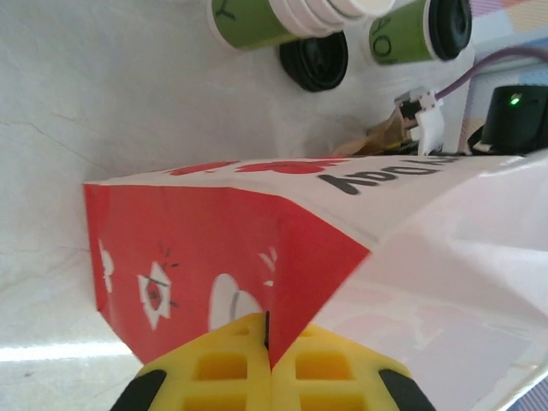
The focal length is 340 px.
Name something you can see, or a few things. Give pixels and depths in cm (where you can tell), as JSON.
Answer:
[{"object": "loose black lid", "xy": [314, 62], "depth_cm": 39.2}, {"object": "coffee", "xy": [413, 31], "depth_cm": 41.4}, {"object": "red paper", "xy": [214, 248]}]

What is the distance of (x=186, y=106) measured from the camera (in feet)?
1.03

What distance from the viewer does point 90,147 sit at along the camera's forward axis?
264 millimetres

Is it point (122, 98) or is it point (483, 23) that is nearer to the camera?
point (122, 98)

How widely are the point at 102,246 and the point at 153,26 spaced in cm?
19.0

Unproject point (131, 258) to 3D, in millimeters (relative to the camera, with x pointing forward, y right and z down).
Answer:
(191, -79, 29)

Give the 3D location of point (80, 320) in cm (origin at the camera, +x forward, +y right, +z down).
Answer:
(26.9, -15.3, 9.2)

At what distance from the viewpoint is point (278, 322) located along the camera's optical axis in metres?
0.08

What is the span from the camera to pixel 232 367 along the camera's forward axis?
7.2cm

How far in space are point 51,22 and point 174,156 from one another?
131 mm

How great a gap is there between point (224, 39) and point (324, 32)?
108 millimetres

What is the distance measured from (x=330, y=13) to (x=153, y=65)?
0.15 m

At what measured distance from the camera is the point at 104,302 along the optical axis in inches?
10.20

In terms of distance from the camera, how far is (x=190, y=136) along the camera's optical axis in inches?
12.53

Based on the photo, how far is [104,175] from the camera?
27.2cm

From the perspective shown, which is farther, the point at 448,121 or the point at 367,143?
the point at 448,121

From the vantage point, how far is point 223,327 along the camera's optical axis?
0.08m

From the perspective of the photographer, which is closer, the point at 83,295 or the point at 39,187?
the point at 39,187
